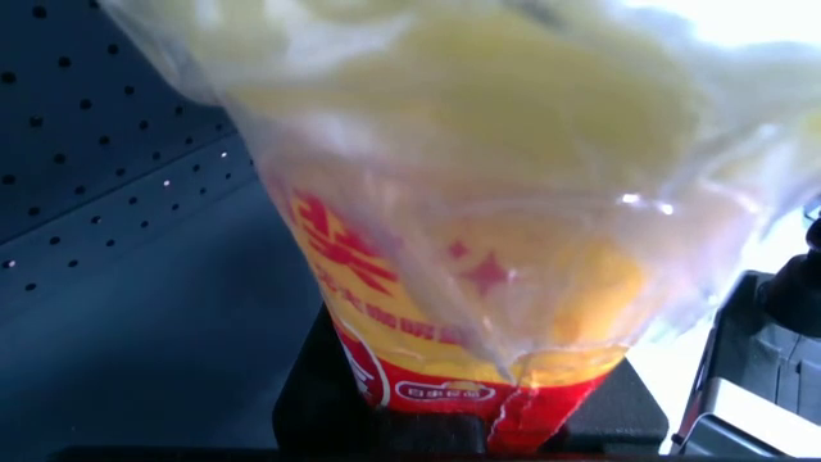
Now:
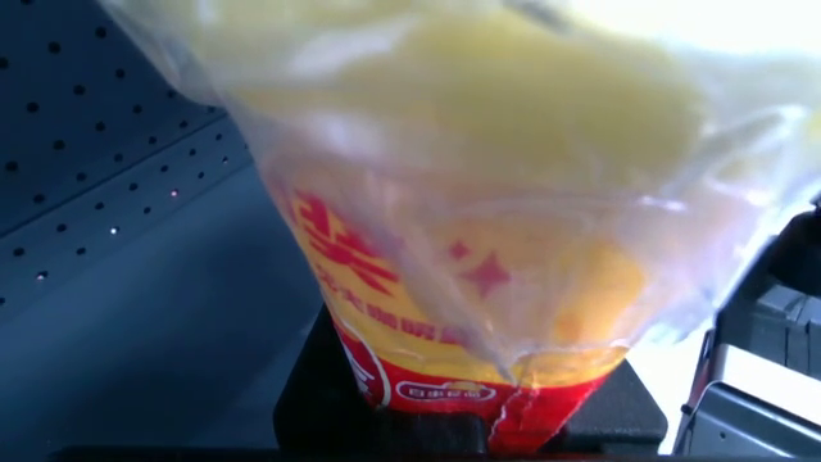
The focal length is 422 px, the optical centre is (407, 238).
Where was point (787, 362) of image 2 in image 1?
[777, 399]
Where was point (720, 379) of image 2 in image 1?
[711, 411]
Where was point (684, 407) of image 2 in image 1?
[675, 436]
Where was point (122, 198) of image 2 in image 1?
[120, 211]
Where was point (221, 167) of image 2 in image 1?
[223, 182]
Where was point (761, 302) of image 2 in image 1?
[755, 338]
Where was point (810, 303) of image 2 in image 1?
[804, 344]
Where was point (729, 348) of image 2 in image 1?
[721, 382]
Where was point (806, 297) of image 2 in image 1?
[800, 337]
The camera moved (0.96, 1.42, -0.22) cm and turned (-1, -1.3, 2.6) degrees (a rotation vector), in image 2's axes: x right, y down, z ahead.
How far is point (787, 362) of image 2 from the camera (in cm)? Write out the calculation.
Same point in image 1: (777, 399)
Lens distortion: small
Without the rotation = (777, 399) rotated by (1, 1.3, -2.6) degrees = (799, 376)
Parallax in y = 376 - 362 = 14 px
Pixels from centre = 376 - 238 = 138 px
Depth = (focal length · move down - pixels from centre · move ahead) / parallax = (422 · 1.42 - 138 · (-0.22)) / 14 = (599.24 - (-30.36)) / 14 = 629.6 / 14 = 45.0 cm
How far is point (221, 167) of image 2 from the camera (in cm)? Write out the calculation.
Same point in image 1: (223, 182)
Lens distortion: small
Without the rotation = (223, 182) rotated by (1, 1.3, -2.6) degrees = (231, 183)
Parallax in y = 183 - 167 = 16 px
Pixels from centre = 183 - 238 = -55 px
Depth = (focal length · move down - pixels from centre · move ahead) / parallax = (422 · 1.42 - (-55) · (-0.22)) / 16 = (599.24 - 12.1) / 16 = 587.14 / 16 = 36.7 cm
